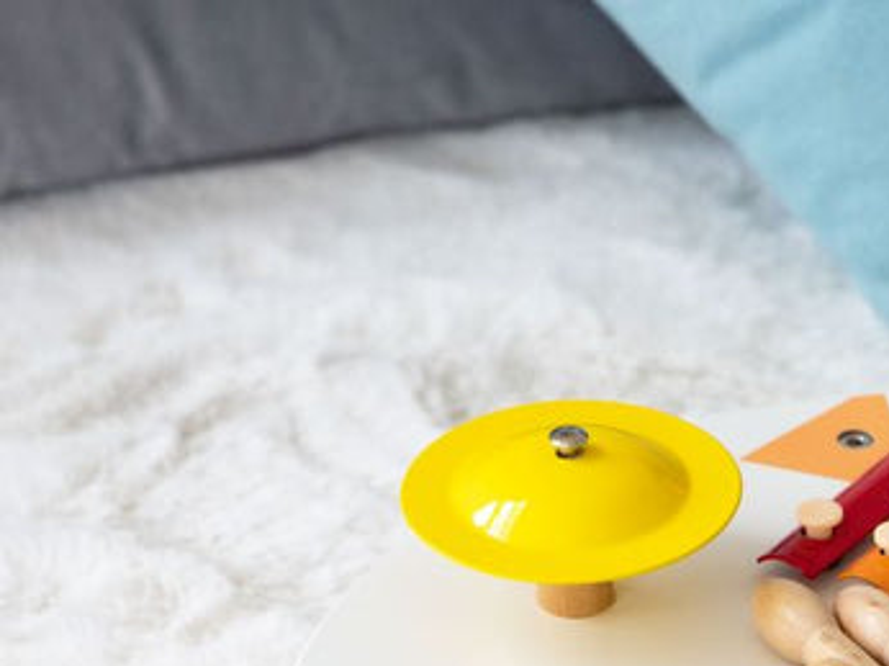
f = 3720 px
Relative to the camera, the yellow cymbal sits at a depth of 3.8 ft.
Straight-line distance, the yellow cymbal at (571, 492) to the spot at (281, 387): 1.0 ft.
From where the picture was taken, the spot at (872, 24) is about 4.6 ft away.
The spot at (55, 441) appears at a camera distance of 4.6 ft.
